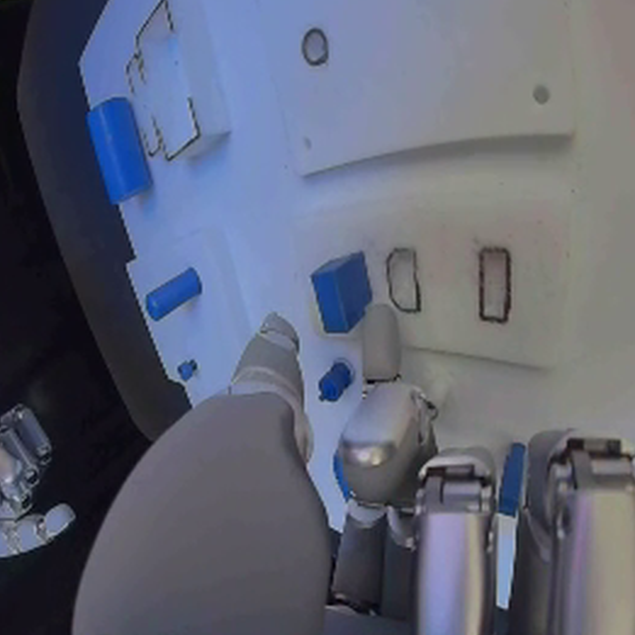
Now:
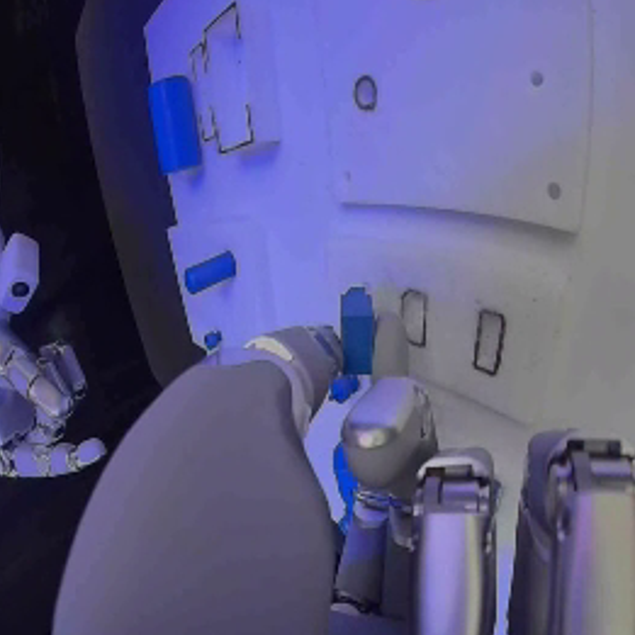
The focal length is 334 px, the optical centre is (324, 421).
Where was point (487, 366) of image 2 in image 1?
[496, 313]
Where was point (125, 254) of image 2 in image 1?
[90, 305]
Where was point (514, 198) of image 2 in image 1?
[498, 113]
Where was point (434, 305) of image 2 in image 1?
[424, 260]
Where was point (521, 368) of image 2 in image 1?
[535, 305]
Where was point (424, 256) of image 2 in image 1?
[406, 207]
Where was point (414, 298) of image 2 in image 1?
[401, 258]
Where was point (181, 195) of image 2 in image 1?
[135, 224]
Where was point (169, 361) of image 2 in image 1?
[148, 407]
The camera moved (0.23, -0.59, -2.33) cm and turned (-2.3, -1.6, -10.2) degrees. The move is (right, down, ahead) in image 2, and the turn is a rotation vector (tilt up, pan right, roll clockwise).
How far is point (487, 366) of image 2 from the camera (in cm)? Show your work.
Match in image 1: (496, 313)
Lens distortion: too large to triangulate
Depth by eye ≈ 13.6 cm
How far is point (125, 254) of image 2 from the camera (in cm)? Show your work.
Match in image 1: (90, 305)
Lens distortion: too large to triangulate
Depth by eye ≈ 44.7 cm
